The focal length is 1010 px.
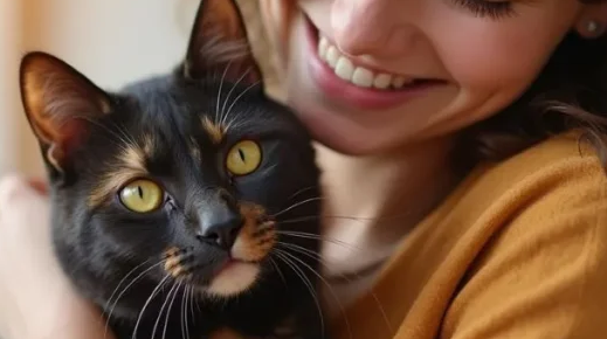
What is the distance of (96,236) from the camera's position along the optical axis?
105 centimetres

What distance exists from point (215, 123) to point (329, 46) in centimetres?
16

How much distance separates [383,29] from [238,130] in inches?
7.5

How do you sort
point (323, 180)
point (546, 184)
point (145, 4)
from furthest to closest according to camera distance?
point (145, 4)
point (323, 180)
point (546, 184)

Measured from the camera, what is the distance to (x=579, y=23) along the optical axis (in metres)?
1.11

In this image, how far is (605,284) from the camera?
2.88ft

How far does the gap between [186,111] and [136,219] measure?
134mm

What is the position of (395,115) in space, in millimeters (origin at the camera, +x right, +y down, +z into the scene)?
(100, -59, 1115)

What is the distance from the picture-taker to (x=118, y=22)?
2.67 meters

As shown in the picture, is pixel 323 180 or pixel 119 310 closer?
pixel 119 310

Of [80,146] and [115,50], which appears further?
[115,50]

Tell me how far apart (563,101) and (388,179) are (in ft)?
0.76

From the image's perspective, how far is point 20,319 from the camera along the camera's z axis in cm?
111

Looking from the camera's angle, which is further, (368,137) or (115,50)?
(115,50)

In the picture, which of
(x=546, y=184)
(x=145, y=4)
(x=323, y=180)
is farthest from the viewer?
(x=145, y=4)

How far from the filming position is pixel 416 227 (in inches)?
45.1

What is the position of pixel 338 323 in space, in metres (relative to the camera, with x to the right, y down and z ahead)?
(0.04, 0.18, 1.17)

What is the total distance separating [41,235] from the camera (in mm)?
1177

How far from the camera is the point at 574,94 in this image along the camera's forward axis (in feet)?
3.77

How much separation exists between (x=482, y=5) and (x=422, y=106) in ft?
0.45

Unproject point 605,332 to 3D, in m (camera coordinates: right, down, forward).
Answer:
(0.25, 0.14, 0.86)

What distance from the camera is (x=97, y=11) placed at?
9.05 feet

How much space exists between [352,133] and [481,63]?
0.56 feet
